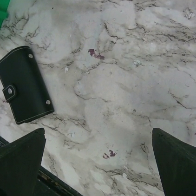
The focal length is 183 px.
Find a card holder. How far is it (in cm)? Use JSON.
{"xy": [25, 85], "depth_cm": 26.7}
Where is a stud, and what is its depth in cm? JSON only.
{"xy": [9, 91], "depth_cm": 27.7}
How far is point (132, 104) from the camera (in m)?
0.22
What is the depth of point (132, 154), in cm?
23.2
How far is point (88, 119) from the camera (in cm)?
25.2
